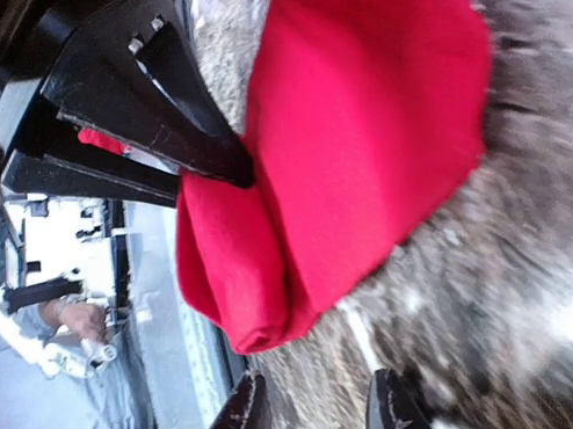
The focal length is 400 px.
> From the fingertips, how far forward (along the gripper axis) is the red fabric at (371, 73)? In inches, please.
around 1.5 inches
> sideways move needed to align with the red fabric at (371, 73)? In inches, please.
0.4 inches to the right
